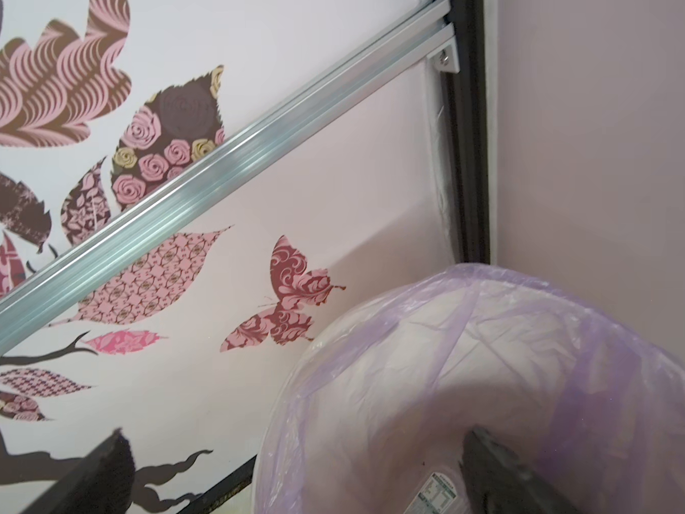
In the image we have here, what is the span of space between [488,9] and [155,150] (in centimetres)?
30.3

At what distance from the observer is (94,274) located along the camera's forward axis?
25.3 centimetres

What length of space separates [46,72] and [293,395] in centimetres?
27.7

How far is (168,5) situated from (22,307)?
245 millimetres

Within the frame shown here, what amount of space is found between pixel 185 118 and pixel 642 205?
371 millimetres

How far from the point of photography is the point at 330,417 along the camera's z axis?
30.8cm

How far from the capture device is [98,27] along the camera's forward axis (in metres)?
0.209

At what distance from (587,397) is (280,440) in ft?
0.739

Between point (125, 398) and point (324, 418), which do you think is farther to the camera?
point (125, 398)

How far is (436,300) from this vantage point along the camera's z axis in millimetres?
291

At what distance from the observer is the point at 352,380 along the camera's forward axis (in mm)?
319

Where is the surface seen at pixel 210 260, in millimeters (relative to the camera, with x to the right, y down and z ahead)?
(-147, 4, 359)

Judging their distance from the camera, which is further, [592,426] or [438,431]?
[438,431]

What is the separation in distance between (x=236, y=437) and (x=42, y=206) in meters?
0.432

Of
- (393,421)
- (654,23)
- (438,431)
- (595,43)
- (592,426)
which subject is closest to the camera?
(654,23)

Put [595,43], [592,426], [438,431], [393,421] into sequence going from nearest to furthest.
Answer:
[595,43], [592,426], [393,421], [438,431]

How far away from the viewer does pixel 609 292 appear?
0.382 m

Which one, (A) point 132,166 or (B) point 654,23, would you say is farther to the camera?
(A) point 132,166

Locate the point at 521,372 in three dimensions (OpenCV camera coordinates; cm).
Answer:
(15.4, 9.5, 32.7)

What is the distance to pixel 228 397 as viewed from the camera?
48.7cm

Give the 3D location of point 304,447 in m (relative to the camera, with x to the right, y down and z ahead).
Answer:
(-0.031, 0.137, 0.262)

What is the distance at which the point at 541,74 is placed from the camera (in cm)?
31.0

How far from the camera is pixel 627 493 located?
11.00 inches
